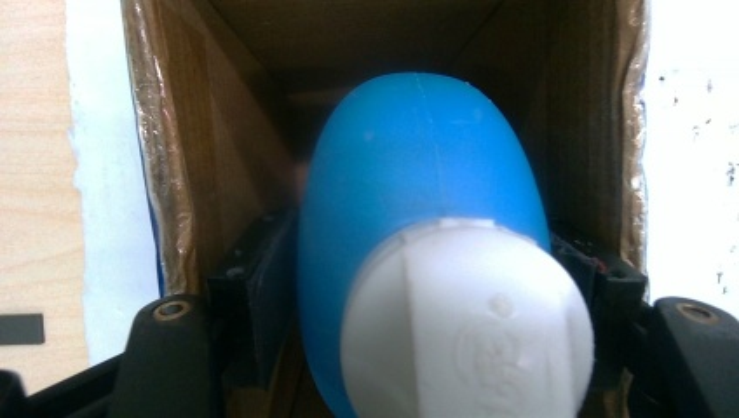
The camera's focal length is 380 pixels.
Give me the range from the camera to the white cap at pixel x=467, y=317. [centimetres] -> roughly 5 centimeters
How distant is the white cap at pixel x=467, y=317 from the point at x=293, y=49 in centimetres? -> roughly 13 centimeters
Of the point at x=293, y=49 and the point at x=244, y=67, which lies nearer to the camera? -> the point at x=244, y=67
How much distance separates the camera from the point at x=13, y=220 in centimetres? -> roughly 25 centimeters
How far back from the lens is the point at x=703, y=157 in centimetres? -> roughly 25 centimeters
Would you say the point at x=21, y=293 sits under 20 centimeters away from the camera? Yes or no? -> no
Looking at this photo, what's the depth of the point at x=88, y=253 in centimetres? -> roughly 24 centimeters
